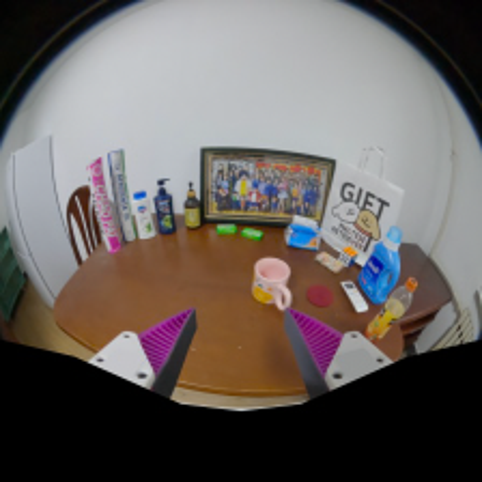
Operator: Would a gripper nudging the white GIFT bag @ (x=362, y=207) straight to the image's closest side edge push it left or right?
Robot: right
Operator: If you covered the left half of this photo with your hand, would most of the round dark-red coaster @ (x=319, y=295) still be visible?
Robot: yes
